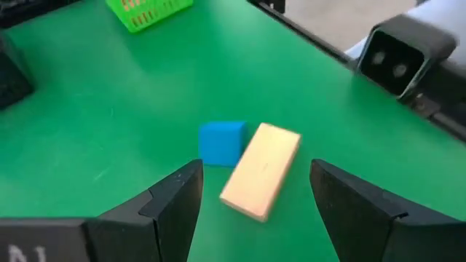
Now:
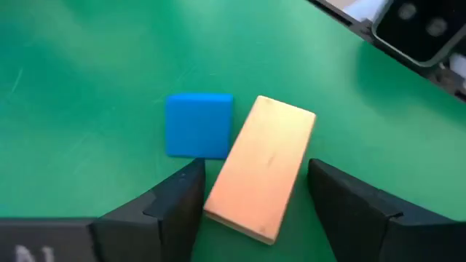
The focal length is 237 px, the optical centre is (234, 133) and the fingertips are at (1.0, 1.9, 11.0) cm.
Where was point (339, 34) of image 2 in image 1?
[337, 71]
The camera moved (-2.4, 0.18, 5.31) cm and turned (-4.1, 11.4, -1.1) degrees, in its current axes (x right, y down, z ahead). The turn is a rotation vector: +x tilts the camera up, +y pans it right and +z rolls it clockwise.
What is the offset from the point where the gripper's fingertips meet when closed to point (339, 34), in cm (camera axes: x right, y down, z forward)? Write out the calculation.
Match in image 1: (337, 71)
Lens distortion: small
Corrected for the turn = (337, 71) rotated by (4.1, -11.4, 1.1) degrees = (287, 59)
Disparity in x = 287 - 339 = -52 px
Pixels from centre = 287 - 234 = 53 px
Depth = (focal length * move right - pixels from centre * move ahead) / disparity = (237 * (-2.4) - 53 * 5.31) / (-52) = (-568.8 - 281.43) / (-52) = -850.23 / (-52) = 16.4 cm
Right of the camera = (x - centre x) * depth / focal length = (339 - 234) * 16.4 / 237 = 7.3 cm
Down from the camera = (y - centre y) * depth / focal length = (34 - 133) * 16.4 / 237 = -6.9 cm
From the fingertips = (right, down, depth) - fingertips = (7.3, -6.9, 16.4) - (1.0, 1.9, 11.0) = (6.3, -8.8, 5.4) cm
Between the fingers? no
